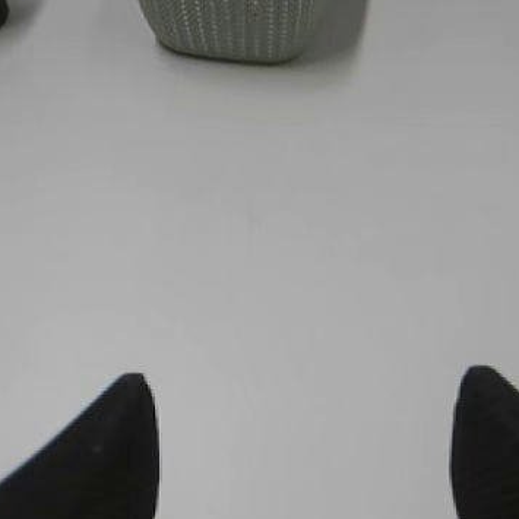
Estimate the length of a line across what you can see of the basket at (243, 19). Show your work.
Physical size ≈ 13.7 cm
Opposite edges: (141, 8), (329, 8)
Size in pixels = 329 - 141 = 188 px
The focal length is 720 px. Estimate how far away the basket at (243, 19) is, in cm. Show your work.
Distance = focal length · physical size / size in pixels = 720 · 13.7 / 188 = 52.5 cm
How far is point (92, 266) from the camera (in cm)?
41.9
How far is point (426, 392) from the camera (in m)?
0.375
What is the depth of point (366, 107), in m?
0.517
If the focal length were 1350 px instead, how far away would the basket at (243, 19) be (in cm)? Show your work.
Distance = focal length · physical size / size in pixels = 1350 · 13.7 / 188 = 98.4 cm
